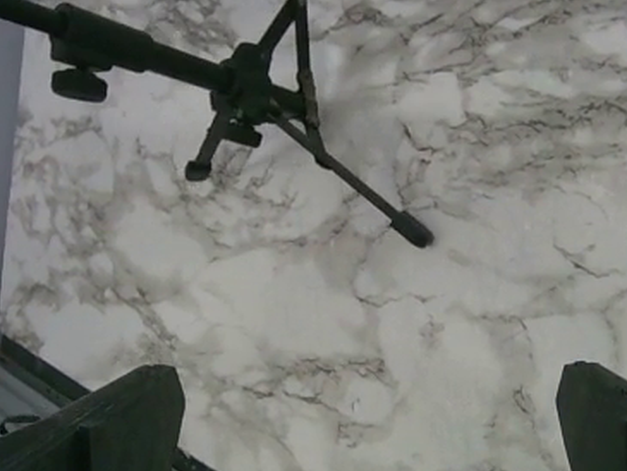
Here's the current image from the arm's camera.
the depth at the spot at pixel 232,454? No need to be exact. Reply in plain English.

As far as I can tell, the spot at pixel 232,454 is 18 inches from the camera.

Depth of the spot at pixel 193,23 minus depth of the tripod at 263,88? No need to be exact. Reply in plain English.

The camera's distance to the spot at pixel 193,23 is greater than its distance to the tripod at 263,88 by 6 inches.

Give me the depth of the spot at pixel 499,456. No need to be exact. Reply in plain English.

In this image, the depth of the spot at pixel 499,456 is roughly 12 inches.

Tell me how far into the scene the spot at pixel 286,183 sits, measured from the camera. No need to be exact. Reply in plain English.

In camera coordinates, the spot at pixel 286,183 has a depth of 17 inches.

